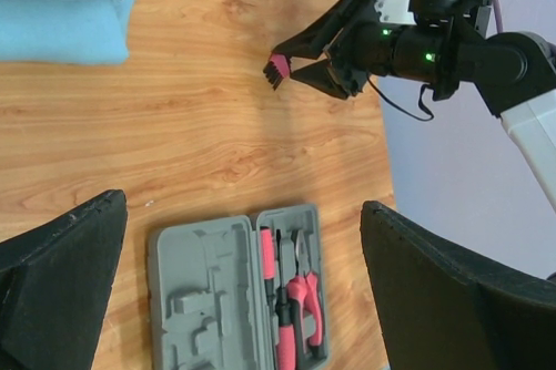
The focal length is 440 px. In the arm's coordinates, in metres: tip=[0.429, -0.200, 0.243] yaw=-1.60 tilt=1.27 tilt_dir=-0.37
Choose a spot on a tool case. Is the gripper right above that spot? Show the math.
Tool case: at (215, 326)
Spot straight below the gripper: (5, 224)
Gap right in the picture: about 0.197 m
Gap up in the picture: about -0.082 m
Picture right, in the arm's axes = (cos(yaw), sin(yaw)) = (cos(-1.60), sin(-1.60)) = (-0.029, -1.000)
Picture up, in the arm's axes = (-sin(yaw), cos(yaw)) = (1.000, -0.029)
Move = gap right * picture right + gap up * picture up = 0.197 * (-0.029, -1.000) + (-0.082) * (1.000, -0.029) = (-0.088, -0.195) m
Goal = tip + move = (0.429, -0.200) + (-0.088, -0.195) = (0.341, -0.395) m
Distance to move = sqrt((-0.088)^2 + (-0.195)^2) = 0.214 m
Lined up (within 0.02 m)? 0.214 >= 0.02, so no
